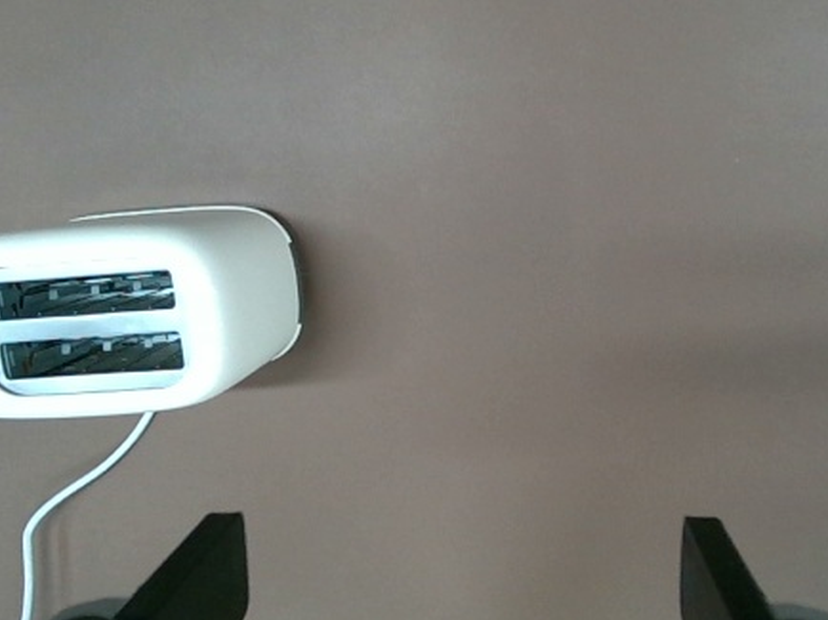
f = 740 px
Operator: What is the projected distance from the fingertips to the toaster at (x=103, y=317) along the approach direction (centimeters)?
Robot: The toaster at (x=103, y=317) is 34.7 centimeters ahead.
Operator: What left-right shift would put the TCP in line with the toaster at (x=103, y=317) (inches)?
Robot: Roughly 10.7 inches to the left for the toaster at (x=103, y=317).
